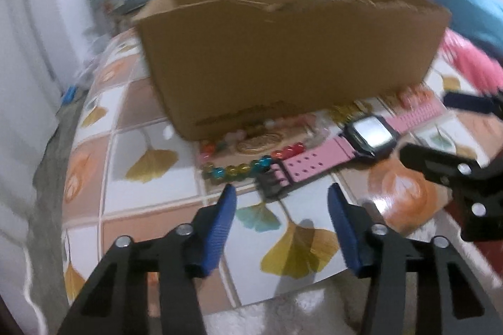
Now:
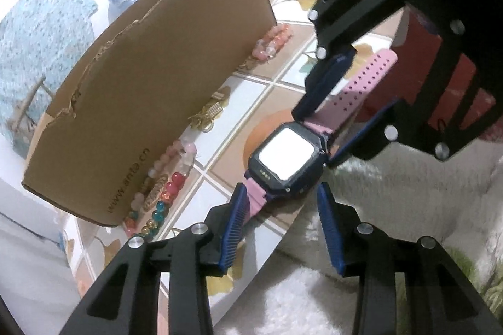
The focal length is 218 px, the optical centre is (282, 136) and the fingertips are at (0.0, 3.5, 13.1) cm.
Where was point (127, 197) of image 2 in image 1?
[225, 125]
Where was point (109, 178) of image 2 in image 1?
[228, 98]
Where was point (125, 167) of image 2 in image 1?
[251, 101]
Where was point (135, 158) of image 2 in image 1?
[266, 101]
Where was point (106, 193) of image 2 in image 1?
[210, 107]
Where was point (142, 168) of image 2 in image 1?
[264, 113]
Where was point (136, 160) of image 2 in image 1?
[266, 103]
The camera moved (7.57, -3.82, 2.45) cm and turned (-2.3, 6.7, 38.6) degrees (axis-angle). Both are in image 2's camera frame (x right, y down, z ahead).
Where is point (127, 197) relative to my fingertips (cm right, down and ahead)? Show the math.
In image 1: (225, 125)
Lens distortion: too large to triangulate
Depth by eye ≈ 15.6 cm
Right of the camera ≈ -14.2 cm
Down from the camera ≈ 5.6 cm
Offset = (right, down, depth) − fingertips = (-14.2, 5.6, 15.6) − (0.0, 3.5, 13.1) = (-14.2, 2.1, 2.5) cm
Between the fingers? no
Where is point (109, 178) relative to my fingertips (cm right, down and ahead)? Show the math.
In image 1: (228, 98)
Lens distortion: too large to triangulate
Depth by eye ≈ 13.6 cm
Right of the camera ≈ -14.4 cm
Down from the camera ≈ 3.5 cm
Offset = (right, down, depth) − fingertips = (-14.4, 3.5, 13.6) − (0.0, 3.5, 13.1) = (-14.4, 0.0, 0.5) cm
Between the fingers? no
